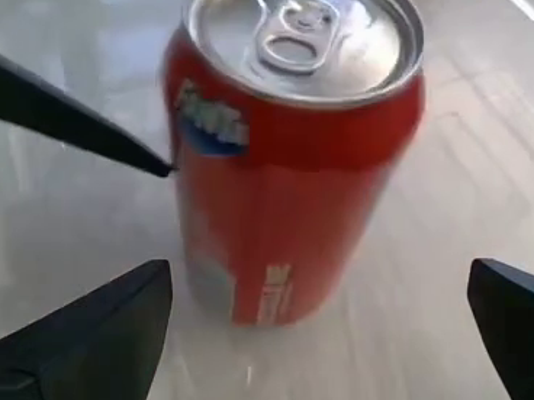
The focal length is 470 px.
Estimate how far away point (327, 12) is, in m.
0.117
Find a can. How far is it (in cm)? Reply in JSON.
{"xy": [293, 80], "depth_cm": 10.5}
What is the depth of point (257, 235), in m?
0.130
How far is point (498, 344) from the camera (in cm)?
9.4
